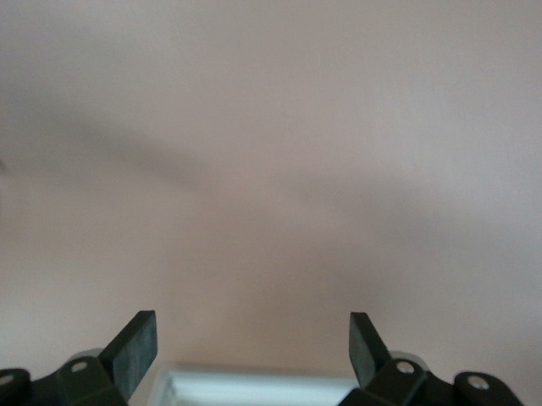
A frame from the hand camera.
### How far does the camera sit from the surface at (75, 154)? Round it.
13 in

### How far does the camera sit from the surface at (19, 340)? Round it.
16 in

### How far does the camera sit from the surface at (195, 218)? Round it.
14 in

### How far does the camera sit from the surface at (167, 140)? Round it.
13 in

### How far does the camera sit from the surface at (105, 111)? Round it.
13 in

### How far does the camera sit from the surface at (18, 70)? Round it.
12 in

